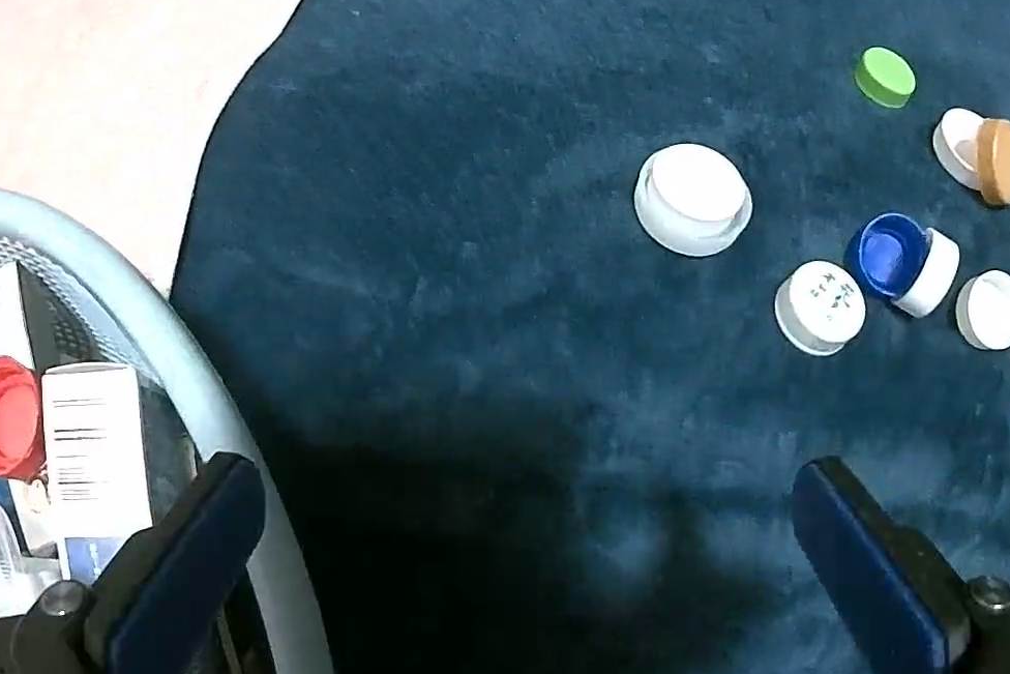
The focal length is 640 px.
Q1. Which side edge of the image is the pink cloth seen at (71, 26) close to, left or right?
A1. left

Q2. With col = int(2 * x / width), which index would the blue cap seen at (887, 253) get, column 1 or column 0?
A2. column 1

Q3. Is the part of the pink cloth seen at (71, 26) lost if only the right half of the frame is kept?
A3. yes

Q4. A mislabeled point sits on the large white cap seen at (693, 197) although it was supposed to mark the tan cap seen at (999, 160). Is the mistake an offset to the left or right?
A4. left

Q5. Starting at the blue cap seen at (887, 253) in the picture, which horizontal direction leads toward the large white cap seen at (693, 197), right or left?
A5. left

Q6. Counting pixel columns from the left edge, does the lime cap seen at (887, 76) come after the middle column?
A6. yes

